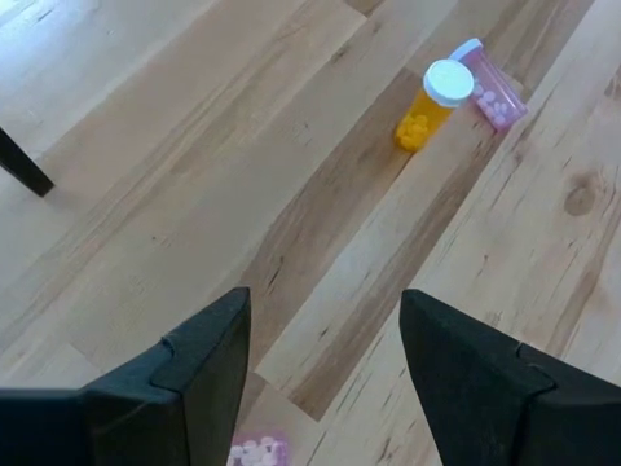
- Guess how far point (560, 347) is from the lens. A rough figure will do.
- 26 cm
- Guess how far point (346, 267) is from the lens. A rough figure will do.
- 26 cm
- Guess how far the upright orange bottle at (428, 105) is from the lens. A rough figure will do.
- 24 cm
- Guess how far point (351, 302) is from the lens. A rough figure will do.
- 25 cm
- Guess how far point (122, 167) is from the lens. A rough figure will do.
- 25 cm
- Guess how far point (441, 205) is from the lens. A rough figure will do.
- 28 cm
